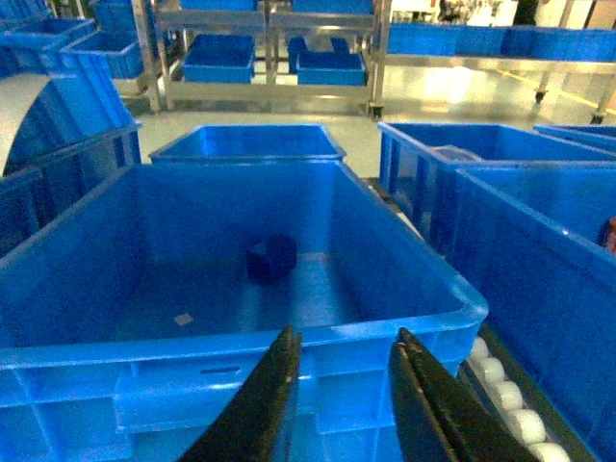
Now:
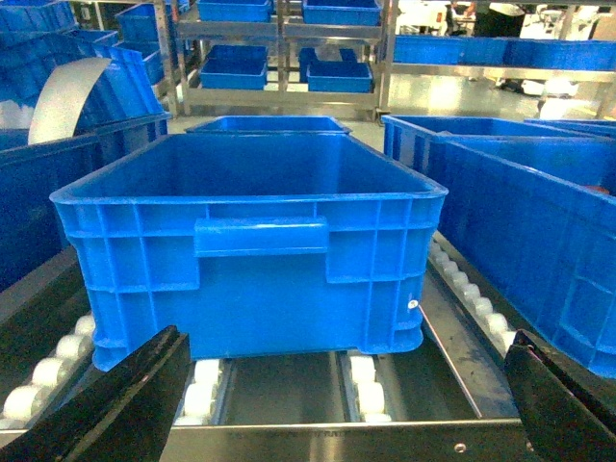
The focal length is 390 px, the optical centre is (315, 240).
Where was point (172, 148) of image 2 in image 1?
[131, 185]
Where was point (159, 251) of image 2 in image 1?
[70, 413]
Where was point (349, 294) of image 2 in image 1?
[348, 440]
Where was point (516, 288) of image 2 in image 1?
[553, 378]
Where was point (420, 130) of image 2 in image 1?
[423, 150]
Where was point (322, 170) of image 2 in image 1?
[312, 203]
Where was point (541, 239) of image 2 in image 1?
[593, 332]
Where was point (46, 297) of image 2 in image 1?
out of view
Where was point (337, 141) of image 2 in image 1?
[329, 171]
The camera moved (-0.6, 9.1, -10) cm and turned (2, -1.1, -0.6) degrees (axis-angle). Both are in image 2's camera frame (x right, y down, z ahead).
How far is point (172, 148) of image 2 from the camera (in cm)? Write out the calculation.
In image 1: (131, 185)
Lens distortion: small
Corrected for the turn = (131, 185) rotated by (-2, 1.1, 0.6) degrees = (141, 197)
Shift in y = 197 − 148 = 49 px
Pixels from centre = 197 − 240 = -43 px
Depth = (focal length × move down − pixels from centre × move ahead) / shift = (390 × 9.1 − (-43) × (-10)) / 49 = (3549 − 430) / 49 = 3119 / 49 = 63.7 cm
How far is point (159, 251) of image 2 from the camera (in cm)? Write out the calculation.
In image 1: (70, 413)
Lens distortion: small
Corrected for the turn = (70, 413) rotated by (-2, 1.1, 0.6) degrees = (75, 425)
Shift in y = 425 − 251 = 174 px
Pixels from centre = 425 − 240 = 185 px
Depth = (focal length × move down − pixels from centre × move ahead) / shift = (390 × 9.1 − 185 × (-10)) / 174 = (3549 − (-1850)) / 174 = 5399 / 174 = 31.0 cm
